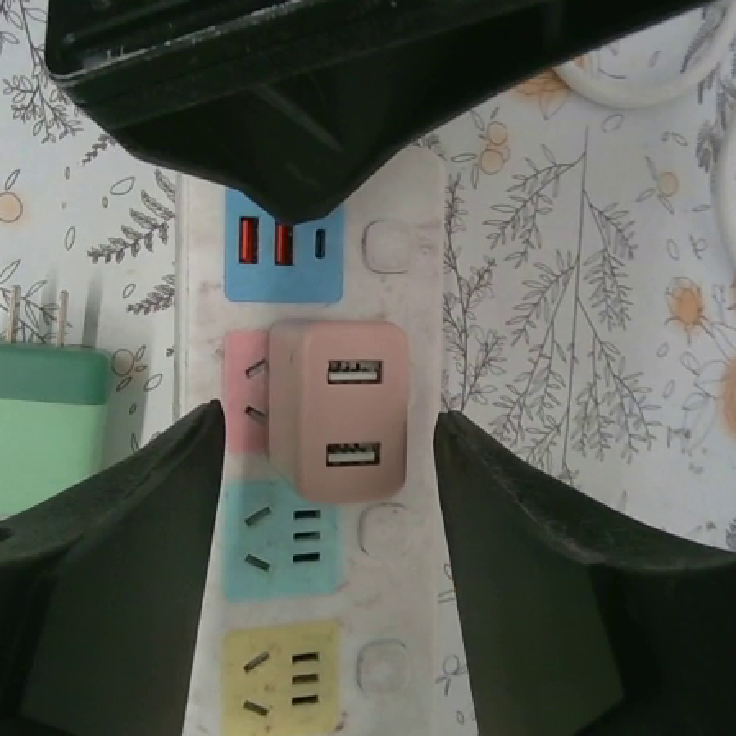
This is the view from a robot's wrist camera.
Operator: To push the loose green plug located at (x=23, y=425) toward the white power strip, which side of the loose green plug located at (x=23, y=425) does my hand go on, right or left, from the camera's view?
Robot: Left
Operator: A tight bounding box around the white power strip must grow to also include the loose green plug located at (x=23, y=425). Which side edge has to be pushed outward, the left or right one?
Robot: Left
